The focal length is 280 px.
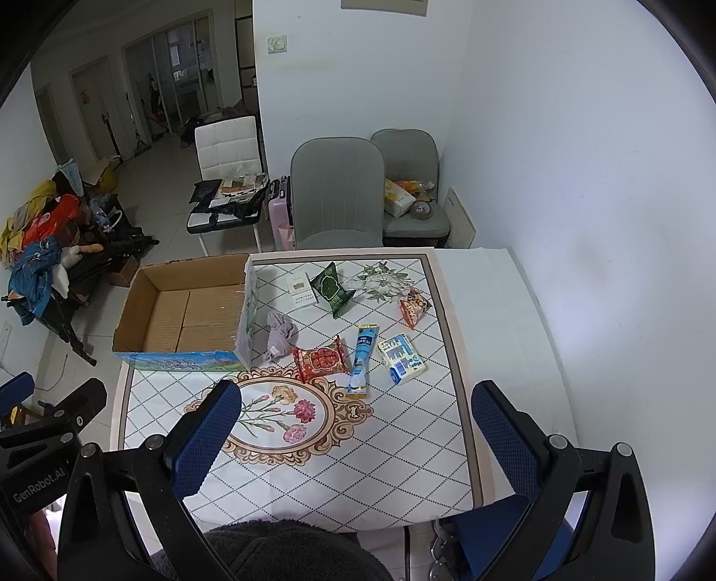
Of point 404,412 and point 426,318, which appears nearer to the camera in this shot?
point 404,412

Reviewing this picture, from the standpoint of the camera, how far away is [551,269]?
0.69 meters

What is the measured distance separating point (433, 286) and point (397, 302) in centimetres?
12.2

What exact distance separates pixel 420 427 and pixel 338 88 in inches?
60.22

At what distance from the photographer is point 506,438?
84 mm

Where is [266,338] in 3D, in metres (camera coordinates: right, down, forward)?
(-0.226, 0.083, 0.650)

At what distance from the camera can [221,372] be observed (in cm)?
58.4

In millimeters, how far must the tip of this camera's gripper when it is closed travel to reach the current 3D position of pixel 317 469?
476

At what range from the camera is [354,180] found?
1.11 metres

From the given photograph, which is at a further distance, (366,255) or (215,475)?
(366,255)

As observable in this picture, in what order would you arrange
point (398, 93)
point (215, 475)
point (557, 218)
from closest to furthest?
1. point (215, 475)
2. point (557, 218)
3. point (398, 93)

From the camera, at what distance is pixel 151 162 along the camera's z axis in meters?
2.88

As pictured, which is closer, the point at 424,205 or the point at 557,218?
the point at 557,218

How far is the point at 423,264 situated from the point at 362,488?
62.5cm

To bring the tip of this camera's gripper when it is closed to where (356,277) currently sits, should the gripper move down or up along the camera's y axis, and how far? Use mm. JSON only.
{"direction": "up", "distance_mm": 111}

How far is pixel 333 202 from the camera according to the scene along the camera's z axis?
1.18 meters

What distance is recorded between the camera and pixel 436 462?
503 millimetres

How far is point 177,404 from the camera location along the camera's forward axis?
1.726ft

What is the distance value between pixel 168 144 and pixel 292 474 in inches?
201.06

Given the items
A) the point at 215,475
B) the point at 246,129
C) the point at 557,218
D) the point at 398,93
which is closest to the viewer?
the point at 215,475

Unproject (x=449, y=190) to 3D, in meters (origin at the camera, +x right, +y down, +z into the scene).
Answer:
(0.500, -0.625, 1.368)

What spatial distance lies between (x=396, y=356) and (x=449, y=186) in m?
1.17

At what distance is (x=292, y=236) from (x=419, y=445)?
121.0cm

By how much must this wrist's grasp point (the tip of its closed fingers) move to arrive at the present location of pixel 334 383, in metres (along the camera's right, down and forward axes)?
(-0.056, 0.140, 0.468)

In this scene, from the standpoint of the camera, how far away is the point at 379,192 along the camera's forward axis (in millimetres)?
1142

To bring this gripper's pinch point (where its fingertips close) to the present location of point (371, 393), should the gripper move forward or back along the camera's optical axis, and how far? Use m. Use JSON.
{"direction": "forward", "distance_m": 0.464}

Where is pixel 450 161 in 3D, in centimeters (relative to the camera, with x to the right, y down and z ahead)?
(50.4, -78.6, 131.6)
